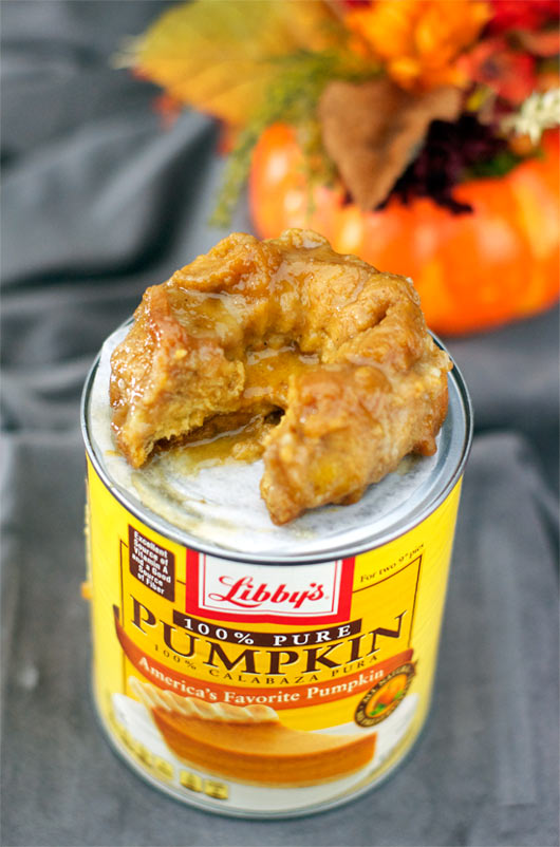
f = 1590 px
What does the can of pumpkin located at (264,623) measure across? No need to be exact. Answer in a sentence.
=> From the image, the width of the can of pumpkin located at (264,623) is estimated at 97 mm.
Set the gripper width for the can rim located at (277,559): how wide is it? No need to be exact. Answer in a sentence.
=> The can rim located at (277,559) has a width of 89 mm.
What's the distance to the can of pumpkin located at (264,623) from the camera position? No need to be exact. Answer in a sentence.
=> The distance from the camera to the can of pumpkin located at (264,623) is 427 mm.
